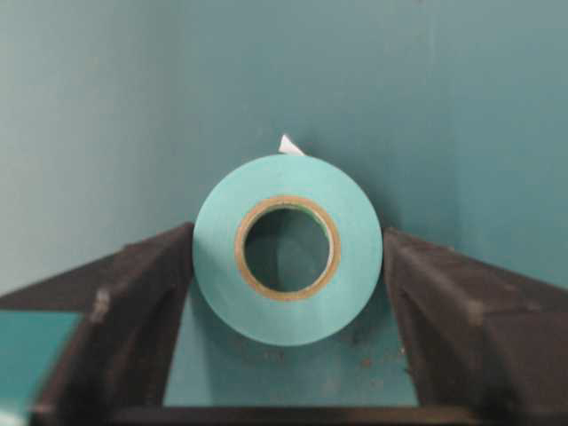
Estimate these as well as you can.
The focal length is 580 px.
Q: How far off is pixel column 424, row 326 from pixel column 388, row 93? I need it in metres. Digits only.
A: 0.080
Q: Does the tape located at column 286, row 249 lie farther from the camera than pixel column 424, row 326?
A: Yep.
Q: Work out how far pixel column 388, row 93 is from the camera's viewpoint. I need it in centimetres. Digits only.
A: 17.8
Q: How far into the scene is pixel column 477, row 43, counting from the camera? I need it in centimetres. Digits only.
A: 18.0
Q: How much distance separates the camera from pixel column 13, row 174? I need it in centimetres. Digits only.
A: 17.7
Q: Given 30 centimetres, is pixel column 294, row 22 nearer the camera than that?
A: Yep.
